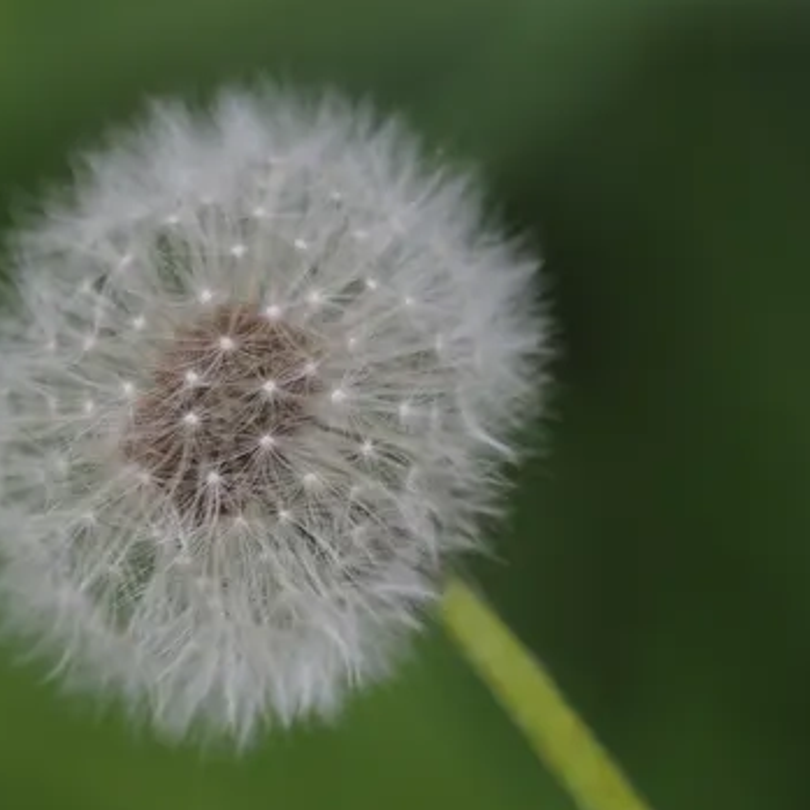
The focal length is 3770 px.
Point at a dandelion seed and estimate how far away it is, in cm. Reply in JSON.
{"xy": [268, 435], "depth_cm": 23.0}
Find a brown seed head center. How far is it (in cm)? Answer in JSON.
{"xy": [223, 409], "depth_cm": 23.2}
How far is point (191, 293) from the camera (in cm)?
23.8
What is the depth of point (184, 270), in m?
0.239
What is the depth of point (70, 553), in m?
0.238
